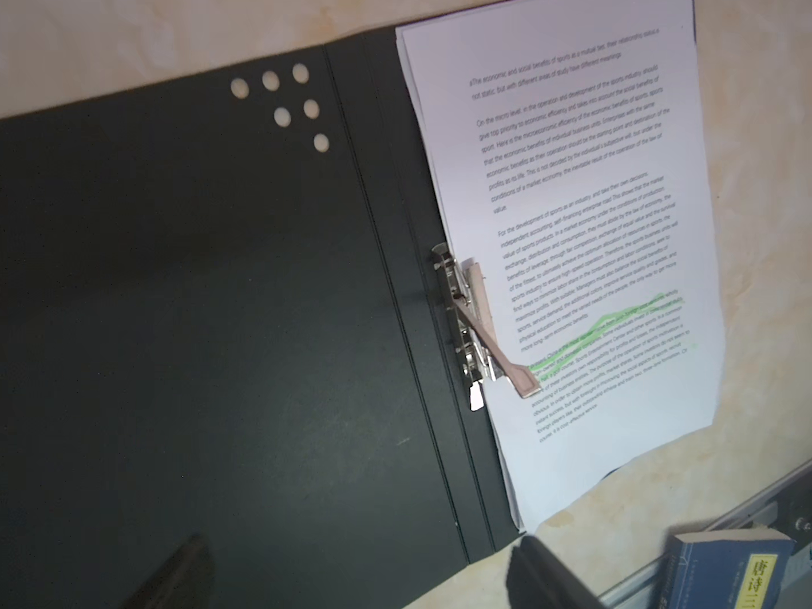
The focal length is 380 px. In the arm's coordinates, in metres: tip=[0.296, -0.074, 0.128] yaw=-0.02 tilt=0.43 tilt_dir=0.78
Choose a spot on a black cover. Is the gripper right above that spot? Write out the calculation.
Black cover: pixel (139, 351)
Spot straight below the gripper: (286, 403)
Gap right in the image ~ -0.068 m
Gap up in the image ~ 0.031 m
Image right, in the arm's axes = (cos(yaw), sin(yaw)) = (cos(-0.02), sin(-0.02)) = (1.000, -0.020)
Image up, in the arm's axes = (-sin(yaw), cos(yaw)) = (0.020, 1.000)
Move = gap right * image right + gap up * image up = -0.068 * (1.000, -0.020) + 0.031 * (0.020, 1.000) = (-0.067, 0.032) m
Target = tip + move = (0.296, -0.074) + (-0.067, 0.032) = (0.229, -0.042) m
Length of the move = sqrt((-0.067)**2 + 0.032**2) = 0.074 m
Lined up (within 0.02 m)? 0.074 >= 0.02, so no
